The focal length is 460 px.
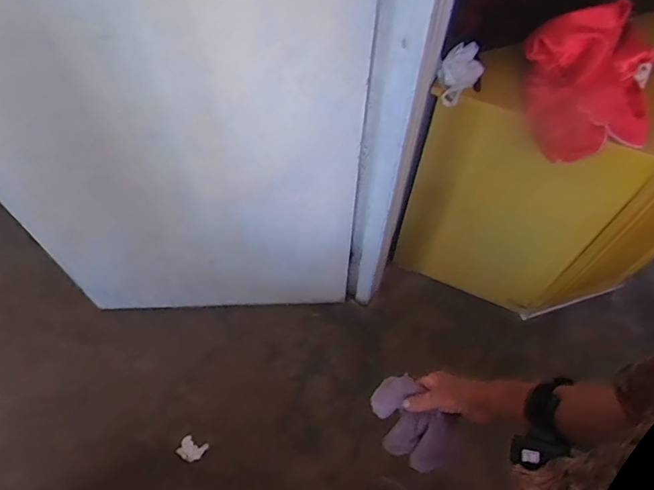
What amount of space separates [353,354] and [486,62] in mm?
886

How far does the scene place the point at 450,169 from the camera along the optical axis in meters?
1.146

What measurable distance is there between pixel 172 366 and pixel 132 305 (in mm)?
225

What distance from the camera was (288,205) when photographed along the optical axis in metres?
1.105

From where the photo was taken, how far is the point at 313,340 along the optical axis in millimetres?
1425

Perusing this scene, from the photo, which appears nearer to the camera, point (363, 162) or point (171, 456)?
point (363, 162)

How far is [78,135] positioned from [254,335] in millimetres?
796

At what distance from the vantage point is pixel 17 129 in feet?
2.687

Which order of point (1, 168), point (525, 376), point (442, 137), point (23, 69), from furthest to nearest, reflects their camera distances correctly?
point (525, 376) → point (442, 137) → point (1, 168) → point (23, 69)

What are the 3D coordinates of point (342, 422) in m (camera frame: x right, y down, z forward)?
(0.045, 0.506, 1.316)

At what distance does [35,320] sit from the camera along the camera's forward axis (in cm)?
147.6

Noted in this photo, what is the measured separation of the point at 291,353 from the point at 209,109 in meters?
0.822

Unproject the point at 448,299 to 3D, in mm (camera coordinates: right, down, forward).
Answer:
(404, 181, 1535)

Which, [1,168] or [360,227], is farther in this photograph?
[360,227]

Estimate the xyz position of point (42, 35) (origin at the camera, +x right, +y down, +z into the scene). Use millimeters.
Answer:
(-426, -315, 686)

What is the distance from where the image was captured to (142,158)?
898 millimetres

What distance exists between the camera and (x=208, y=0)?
660 mm

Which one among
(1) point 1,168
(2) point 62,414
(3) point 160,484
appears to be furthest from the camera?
(2) point 62,414

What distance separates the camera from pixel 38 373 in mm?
1394

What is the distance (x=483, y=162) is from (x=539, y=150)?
130 mm

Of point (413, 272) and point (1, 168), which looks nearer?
point (1, 168)

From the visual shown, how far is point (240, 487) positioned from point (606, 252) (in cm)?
114.1

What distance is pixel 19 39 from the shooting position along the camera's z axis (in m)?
0.690
